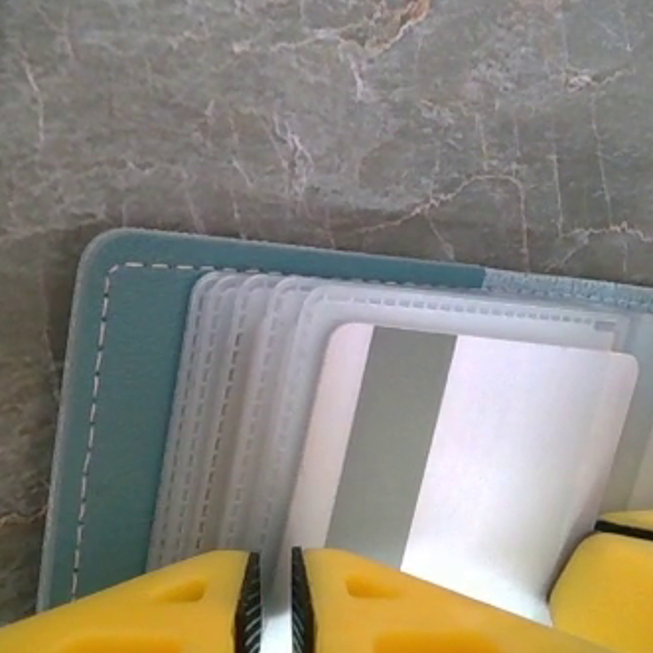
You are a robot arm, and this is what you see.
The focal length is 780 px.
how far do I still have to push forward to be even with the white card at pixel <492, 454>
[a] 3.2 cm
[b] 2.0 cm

b

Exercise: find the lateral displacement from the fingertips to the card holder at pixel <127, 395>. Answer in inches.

0.7 in left

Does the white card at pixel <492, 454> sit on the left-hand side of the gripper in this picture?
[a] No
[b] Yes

a

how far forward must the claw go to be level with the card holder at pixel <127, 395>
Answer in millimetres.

7 mm

